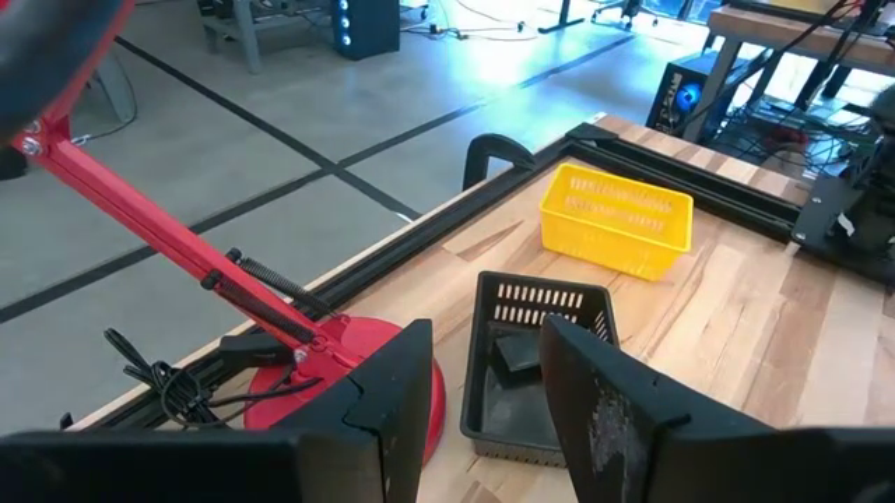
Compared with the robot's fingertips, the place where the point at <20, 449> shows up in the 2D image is lower.
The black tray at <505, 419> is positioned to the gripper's right.
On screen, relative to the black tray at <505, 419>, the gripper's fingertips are higher.
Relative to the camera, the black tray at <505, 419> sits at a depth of 35 centimetres.
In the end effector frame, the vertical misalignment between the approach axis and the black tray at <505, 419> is 18 centimetres down.
